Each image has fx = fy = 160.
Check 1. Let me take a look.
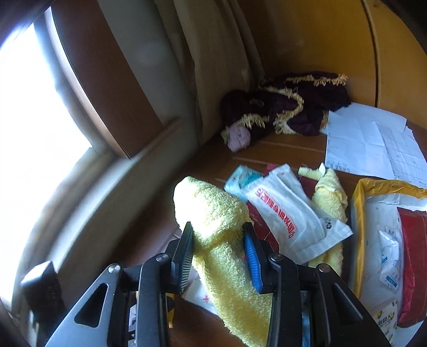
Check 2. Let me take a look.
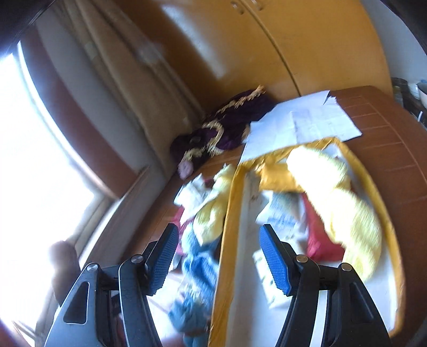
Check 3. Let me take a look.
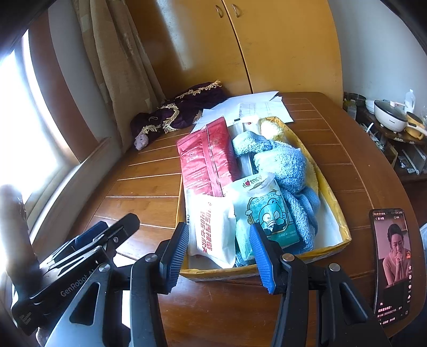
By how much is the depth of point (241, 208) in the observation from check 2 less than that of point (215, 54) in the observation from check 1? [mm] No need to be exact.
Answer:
36 millimeters
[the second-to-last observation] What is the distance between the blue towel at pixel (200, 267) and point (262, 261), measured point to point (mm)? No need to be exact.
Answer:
around 94 millimeters
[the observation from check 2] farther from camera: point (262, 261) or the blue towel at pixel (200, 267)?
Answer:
the blue towel at pixel (200, 267)
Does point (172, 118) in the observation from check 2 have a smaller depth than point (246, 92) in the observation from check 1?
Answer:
no
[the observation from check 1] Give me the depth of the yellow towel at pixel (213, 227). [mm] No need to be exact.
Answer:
around 101 millimeters
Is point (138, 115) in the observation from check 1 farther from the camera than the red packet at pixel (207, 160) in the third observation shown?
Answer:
yes
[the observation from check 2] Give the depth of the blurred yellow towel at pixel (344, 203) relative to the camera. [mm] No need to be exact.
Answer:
around 118 millimeters
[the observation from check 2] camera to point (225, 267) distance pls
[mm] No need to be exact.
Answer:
around 168 millimeters
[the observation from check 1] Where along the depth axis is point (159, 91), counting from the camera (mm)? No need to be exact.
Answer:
around 300 millimeters
